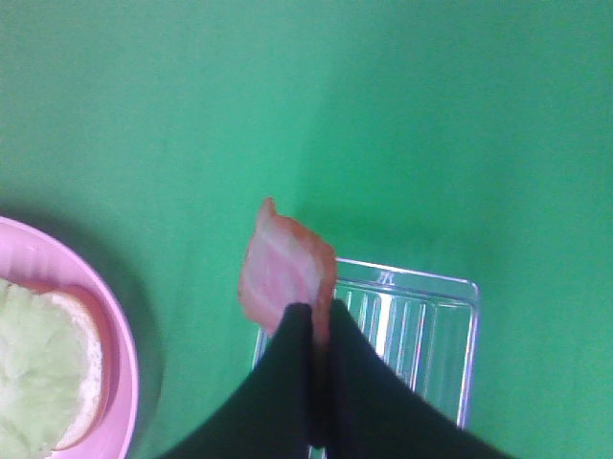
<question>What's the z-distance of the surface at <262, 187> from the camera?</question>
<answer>Roughly 333 millimeters.</answer>
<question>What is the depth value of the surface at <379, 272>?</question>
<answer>Roughly 333 millimeters.</answer>
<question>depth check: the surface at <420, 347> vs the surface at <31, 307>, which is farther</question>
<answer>The surface at <420, 347>.</answer>
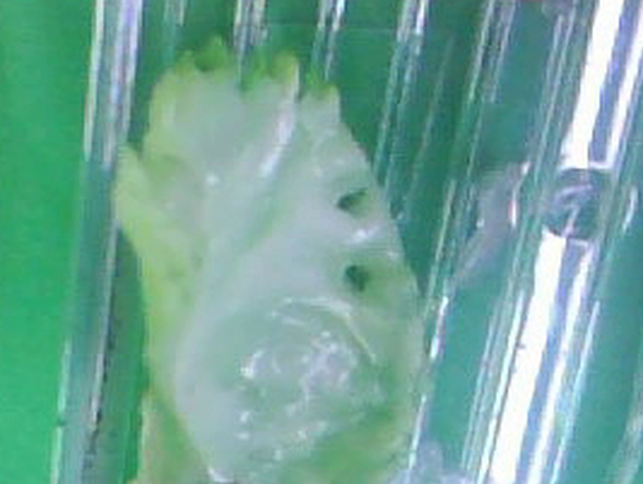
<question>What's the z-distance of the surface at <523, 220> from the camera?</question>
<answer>Roughly 181 millimeters.</answer>
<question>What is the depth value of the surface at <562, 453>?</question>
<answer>Roughly 193 millimeters.</answer>
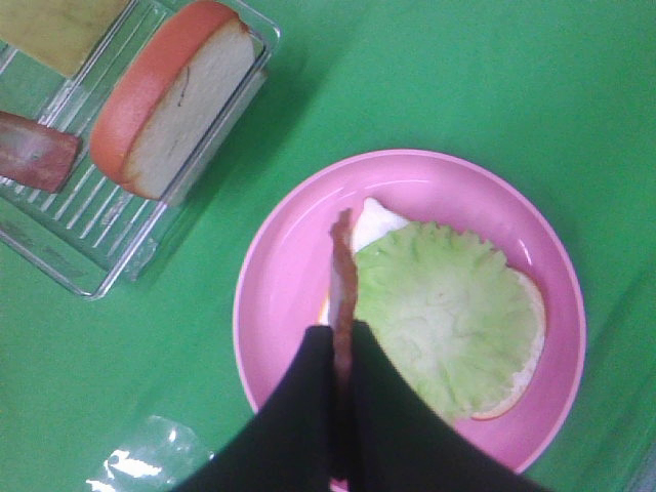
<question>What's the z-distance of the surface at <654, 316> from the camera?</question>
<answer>Roughly 328 millimeters.</answer>
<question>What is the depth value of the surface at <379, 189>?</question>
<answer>Roughly 325 millimeters.</answer>
